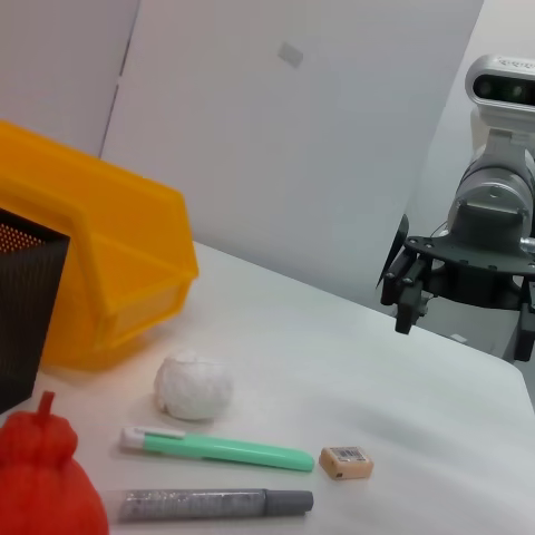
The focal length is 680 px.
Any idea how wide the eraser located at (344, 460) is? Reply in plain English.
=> The real-world width of the eraser located at (344, 460) is close to 2.3 cm.
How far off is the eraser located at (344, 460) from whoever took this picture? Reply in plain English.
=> The z-distance from the camera to the eraser located at (344, 460) is 46.7 cm.
